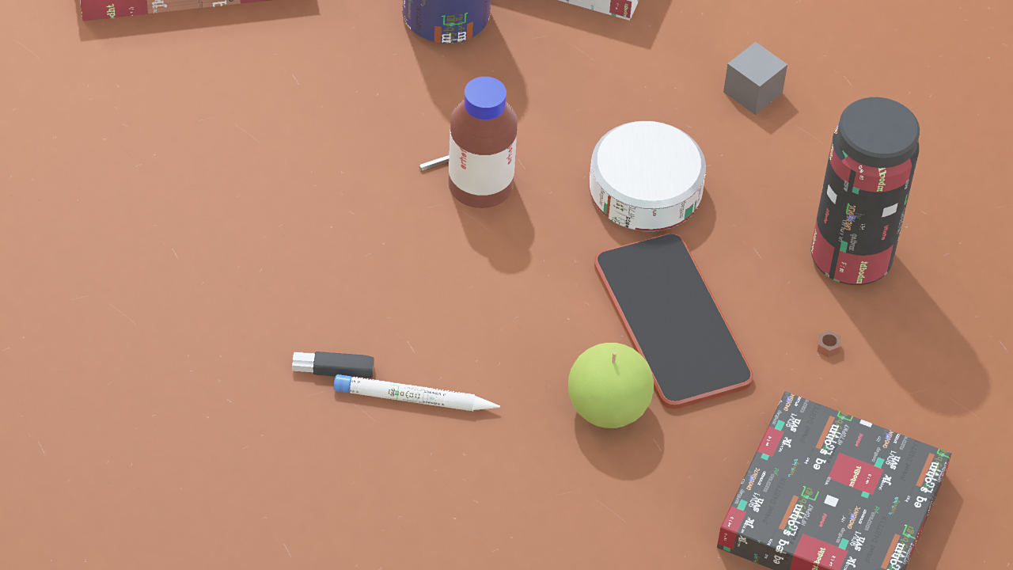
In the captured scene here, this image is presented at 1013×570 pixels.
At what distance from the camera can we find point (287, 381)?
2.01 metres

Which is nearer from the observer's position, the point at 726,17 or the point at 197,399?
the point at 197,399

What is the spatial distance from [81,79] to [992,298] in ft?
2.32

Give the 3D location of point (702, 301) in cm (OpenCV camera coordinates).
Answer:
(14.2, 1.2, 205.9)

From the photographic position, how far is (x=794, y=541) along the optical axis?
1.91m

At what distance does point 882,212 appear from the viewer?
2012mm

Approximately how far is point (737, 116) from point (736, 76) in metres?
0.03

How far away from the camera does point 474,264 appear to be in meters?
2.08

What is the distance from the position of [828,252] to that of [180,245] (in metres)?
0.47

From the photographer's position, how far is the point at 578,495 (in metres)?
1.96

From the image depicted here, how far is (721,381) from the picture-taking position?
2.02 metres

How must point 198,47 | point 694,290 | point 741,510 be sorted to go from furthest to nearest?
1. point 198,47
2. point 694,290
3. point 741,510

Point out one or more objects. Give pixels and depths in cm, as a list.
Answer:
- bottle [483, 145]: 205.9 cm
- phone [673, 321]: 204.7 cm

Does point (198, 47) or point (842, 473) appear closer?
point (842, 473)

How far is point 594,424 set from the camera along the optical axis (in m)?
1.98

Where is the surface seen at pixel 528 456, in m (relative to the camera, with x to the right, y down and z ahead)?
(0.015, 0.119, 1.979)

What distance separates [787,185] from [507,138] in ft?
0.74

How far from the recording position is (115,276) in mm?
2062
